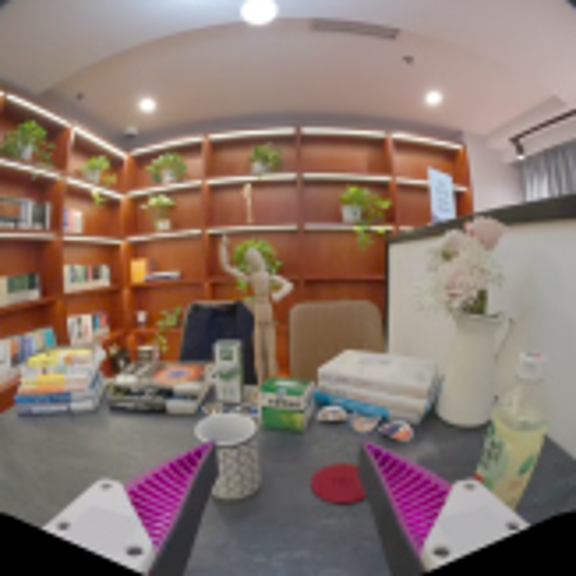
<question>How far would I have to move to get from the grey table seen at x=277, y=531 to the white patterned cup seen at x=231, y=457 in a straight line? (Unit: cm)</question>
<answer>approx. 10.6cm</answer>
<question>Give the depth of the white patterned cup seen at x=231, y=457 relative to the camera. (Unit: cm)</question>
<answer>approx. 31.6cm</answer>
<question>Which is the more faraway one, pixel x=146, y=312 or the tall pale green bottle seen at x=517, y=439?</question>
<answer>pixel x=146, y=312</answer>
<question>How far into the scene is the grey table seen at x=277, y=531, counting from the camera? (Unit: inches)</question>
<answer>approx. 10.4in</answer>
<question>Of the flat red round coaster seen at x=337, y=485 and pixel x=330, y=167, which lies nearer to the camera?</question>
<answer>the flat red round coaster seen at x=337, y=485</answer>
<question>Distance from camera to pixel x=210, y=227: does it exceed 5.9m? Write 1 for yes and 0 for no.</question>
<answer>0</answer>
